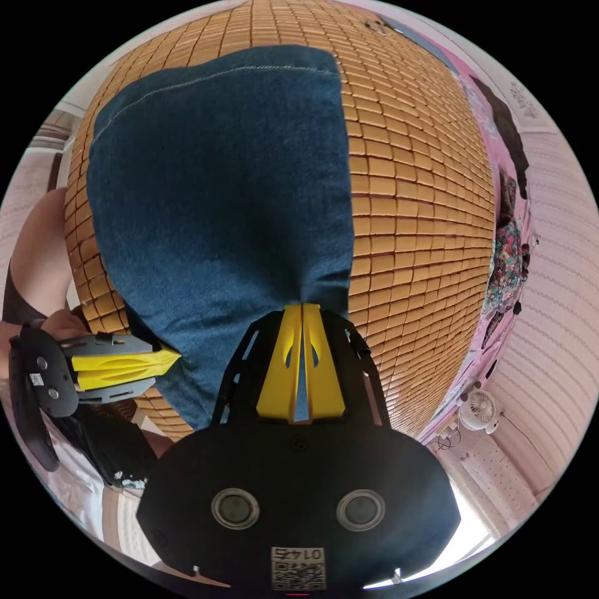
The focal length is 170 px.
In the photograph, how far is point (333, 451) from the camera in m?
0.041

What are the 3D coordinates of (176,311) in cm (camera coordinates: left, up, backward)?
(10.7, -0.5, -12.9)

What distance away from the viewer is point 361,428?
0.046 m

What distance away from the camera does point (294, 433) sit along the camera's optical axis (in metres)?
0.046

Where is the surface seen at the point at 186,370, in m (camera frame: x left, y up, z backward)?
(0.119, -0.068, -0.153)

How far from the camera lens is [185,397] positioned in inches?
6.40

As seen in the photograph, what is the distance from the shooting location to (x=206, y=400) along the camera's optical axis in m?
0.170

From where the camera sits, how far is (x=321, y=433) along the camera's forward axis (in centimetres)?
4.6

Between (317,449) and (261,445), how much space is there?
17 mm

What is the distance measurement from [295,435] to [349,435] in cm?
1.7

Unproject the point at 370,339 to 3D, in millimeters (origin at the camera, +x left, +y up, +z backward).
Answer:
(-87, -43, -206)

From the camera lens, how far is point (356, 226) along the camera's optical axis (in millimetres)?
149

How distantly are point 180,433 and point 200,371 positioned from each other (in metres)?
0.153

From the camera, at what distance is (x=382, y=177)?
13.1cm

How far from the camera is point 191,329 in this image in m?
0.138
